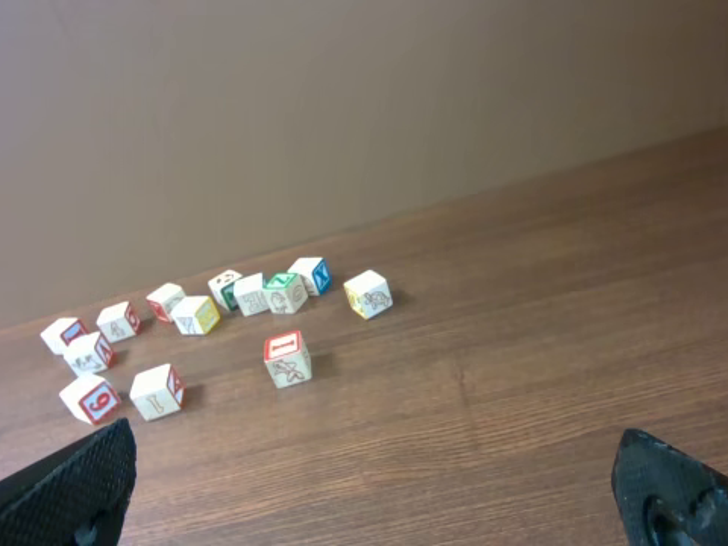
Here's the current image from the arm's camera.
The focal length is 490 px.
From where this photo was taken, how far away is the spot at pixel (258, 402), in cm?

39.3 centimetres

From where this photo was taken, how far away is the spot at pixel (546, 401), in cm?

31.7 centimetres

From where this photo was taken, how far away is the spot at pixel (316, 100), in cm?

55.5 centimetres

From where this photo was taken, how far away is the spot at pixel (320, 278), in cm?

51.1 centimetres

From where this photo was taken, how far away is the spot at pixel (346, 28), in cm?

52.1 centimetres

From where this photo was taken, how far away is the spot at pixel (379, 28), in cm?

52.3 centimetres

